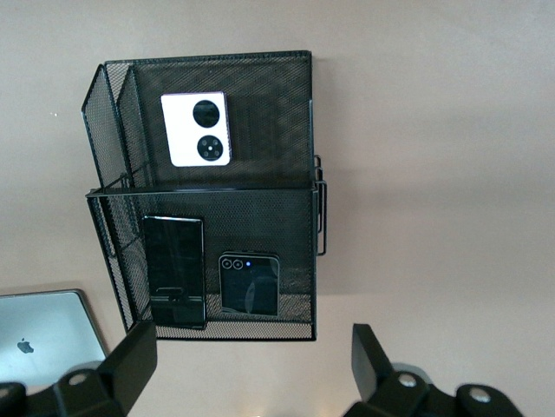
Measured from the camera, the surface at (94,300) is 0.609 m away.
Relative to the camera, the surface at (538,237) sits at a depth of 0.513 m.
From the viewpoint of this photo, the surface at (415,215) is 0.512 m away.
The distance from the camera to the surface at (186,54) comes out to 0.448 m.
